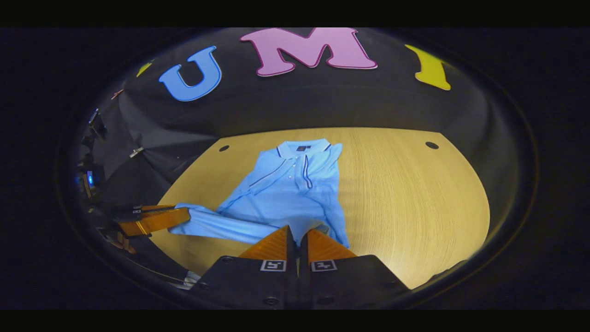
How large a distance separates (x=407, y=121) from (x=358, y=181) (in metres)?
0.436

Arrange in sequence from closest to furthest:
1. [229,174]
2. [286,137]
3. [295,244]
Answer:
[295,244], [229,174], [286,137]

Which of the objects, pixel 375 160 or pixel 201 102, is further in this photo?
pixel 201 102

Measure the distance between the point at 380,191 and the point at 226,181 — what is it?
0.451m

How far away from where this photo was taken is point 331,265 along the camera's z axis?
0.066m

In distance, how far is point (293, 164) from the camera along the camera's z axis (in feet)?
1.378

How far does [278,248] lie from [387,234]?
237 mm

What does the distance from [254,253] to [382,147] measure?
49.1 cm

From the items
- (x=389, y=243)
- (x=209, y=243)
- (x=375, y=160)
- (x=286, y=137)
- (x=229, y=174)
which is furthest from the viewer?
(x=286, y=137)

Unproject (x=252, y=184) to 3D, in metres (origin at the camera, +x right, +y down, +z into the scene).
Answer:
(-0.119, 0.046, 0.389)

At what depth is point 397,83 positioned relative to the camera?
1.116 feet

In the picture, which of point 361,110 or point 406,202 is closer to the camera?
point 406,202

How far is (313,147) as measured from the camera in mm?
473

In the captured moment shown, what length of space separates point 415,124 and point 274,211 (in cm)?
68.2

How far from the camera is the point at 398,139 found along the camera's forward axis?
44.2cm

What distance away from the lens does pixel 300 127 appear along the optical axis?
614 mm

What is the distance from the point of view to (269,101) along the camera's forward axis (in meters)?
0.513

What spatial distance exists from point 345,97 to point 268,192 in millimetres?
450

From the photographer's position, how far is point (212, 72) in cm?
37.1

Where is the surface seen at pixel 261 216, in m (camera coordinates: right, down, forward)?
(-0.077, 0.121, 0.308)

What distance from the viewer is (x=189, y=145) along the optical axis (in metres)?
0.644

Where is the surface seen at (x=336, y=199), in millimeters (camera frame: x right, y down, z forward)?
(90, 75, 312)

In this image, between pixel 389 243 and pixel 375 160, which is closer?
pixel 389 243
